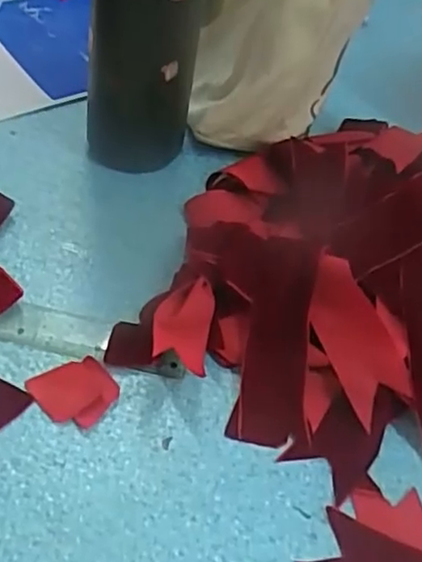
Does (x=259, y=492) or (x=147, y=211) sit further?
(x=147, y=211)

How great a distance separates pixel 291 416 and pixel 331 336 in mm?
52

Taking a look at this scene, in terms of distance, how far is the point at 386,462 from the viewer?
1.250ft

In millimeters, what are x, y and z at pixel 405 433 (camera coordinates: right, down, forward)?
(112, 87, 396)

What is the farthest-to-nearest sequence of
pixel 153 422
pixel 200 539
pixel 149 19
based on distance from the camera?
pixel 149 19 > pixel 153 422 > pixel 200 539

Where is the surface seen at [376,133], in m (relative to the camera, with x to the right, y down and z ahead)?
(0.142, -0.128, 0.556)

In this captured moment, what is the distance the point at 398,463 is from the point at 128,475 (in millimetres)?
151

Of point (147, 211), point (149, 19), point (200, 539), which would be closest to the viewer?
point (200, 539)

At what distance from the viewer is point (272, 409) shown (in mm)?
383

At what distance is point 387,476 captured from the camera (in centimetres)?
37.5

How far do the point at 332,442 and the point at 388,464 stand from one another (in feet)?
0.105

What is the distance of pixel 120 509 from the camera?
34.0 cm

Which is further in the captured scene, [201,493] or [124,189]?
[124,189]

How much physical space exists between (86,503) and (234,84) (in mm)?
348

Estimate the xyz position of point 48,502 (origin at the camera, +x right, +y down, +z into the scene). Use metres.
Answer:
(-0.083, 0.112, 0.335)

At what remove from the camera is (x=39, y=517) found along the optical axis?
0.330 meters

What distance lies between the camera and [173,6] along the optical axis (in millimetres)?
413

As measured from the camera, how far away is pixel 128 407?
379mm

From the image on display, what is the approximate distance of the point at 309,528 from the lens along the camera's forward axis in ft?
1.147

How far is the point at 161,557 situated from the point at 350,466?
0.378 feet

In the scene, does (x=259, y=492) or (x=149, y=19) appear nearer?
(x=259, y=492)

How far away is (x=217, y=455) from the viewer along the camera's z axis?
14.49 inches
